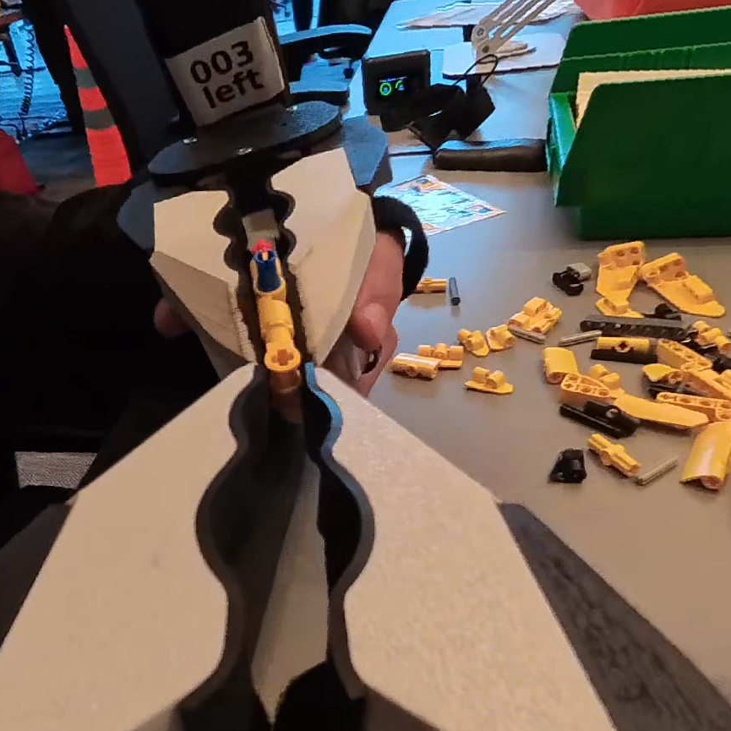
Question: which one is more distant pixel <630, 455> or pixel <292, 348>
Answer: pixel <630, 455>

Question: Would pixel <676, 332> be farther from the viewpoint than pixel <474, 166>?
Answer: no

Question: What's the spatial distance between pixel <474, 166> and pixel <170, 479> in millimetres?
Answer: ~602mm

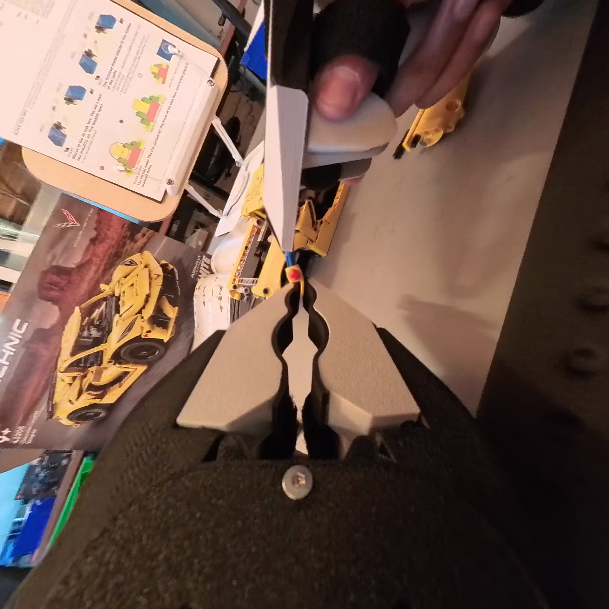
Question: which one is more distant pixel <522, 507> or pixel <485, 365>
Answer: pixel <485, 365>

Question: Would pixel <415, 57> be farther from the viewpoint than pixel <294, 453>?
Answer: no

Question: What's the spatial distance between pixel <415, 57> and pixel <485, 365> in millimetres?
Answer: ~152mm

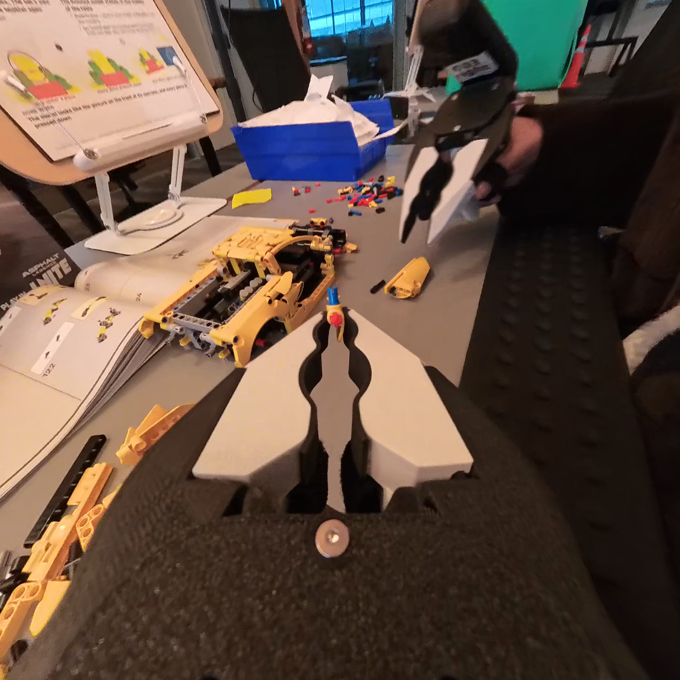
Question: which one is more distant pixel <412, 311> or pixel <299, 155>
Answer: pixel <299, 155>

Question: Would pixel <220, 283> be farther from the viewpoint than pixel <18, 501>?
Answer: yes

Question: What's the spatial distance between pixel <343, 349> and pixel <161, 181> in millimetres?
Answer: ~3741mm

